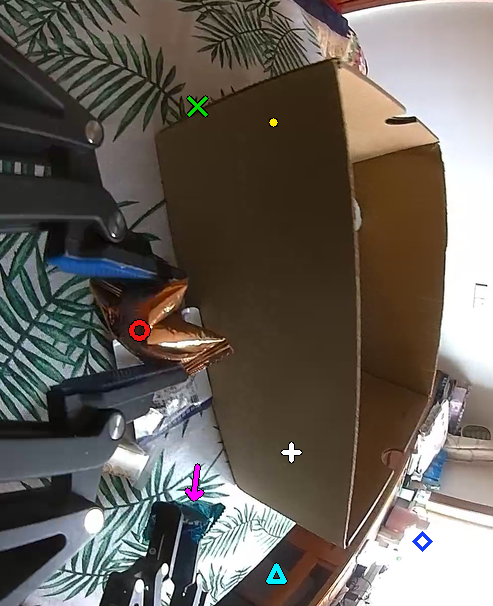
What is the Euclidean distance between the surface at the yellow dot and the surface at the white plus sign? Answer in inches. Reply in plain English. The surface at the yellow dot and the surface at the white plus sign are 7.0 inches apart.
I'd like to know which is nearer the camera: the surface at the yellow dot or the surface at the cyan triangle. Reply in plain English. Looking at the surface at the yellow dot and the surface at the cyan triangle, the camera sits closer to the surface at the yellow dot.
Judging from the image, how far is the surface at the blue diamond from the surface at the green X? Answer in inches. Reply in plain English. distance from the surface at the blue diamond to the surface at the green X is roughly 81.3 inches
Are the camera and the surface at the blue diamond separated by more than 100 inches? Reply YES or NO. NO.
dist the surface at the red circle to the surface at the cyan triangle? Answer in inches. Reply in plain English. As the crow flies, the surface at the red circle to the surface at the cyan triangle is 56.8 inches.
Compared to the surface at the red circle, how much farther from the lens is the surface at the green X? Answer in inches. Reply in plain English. Measured from the camera, the surface at the green X sits behind the surface at the red circle by 3.4 inches.
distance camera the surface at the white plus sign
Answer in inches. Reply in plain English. The surface at the white plus sign has a depth from the camera of 6.9 inches.
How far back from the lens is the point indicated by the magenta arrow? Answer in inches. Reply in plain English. The point indicated by the magenta arrow appears at a camera distance of 8.9 inches.
